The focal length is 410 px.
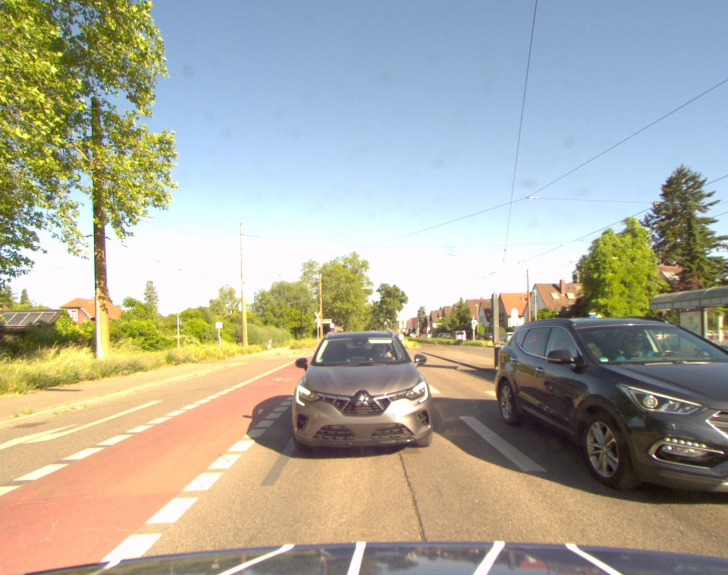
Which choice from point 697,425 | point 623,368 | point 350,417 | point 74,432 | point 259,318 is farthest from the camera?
point 259,318

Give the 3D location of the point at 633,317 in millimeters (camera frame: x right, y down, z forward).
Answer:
(25835, 3050, 39287)

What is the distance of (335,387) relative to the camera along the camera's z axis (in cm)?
492

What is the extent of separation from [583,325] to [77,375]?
46.7 meters

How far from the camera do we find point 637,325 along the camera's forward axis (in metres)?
39.8

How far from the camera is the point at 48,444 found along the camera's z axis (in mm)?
6505

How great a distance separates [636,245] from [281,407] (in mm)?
44174

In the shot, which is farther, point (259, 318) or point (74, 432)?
point (259, 318)

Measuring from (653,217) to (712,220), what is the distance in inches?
340

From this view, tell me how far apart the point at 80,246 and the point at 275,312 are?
48.1 metres

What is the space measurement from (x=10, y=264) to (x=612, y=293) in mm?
43685

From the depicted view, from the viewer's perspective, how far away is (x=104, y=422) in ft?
26.4

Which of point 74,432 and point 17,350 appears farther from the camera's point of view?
point 17,350

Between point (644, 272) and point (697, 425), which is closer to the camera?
point (697, 425)

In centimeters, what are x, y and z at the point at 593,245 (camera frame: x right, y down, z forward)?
(2296, -394, 4181)

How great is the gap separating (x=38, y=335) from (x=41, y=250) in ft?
72.0

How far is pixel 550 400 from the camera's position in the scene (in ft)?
15.7

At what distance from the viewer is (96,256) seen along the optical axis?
1669 centimetres

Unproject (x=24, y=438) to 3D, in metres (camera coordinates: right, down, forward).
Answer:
(-6.04, 2.70, 6.97)

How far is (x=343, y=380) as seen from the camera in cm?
527

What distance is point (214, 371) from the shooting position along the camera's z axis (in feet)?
59.2

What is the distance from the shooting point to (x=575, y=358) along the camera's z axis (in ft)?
17.4

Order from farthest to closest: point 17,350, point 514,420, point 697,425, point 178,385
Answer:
point 17,350 → point 178,385 → point 514,420 → point 697,425
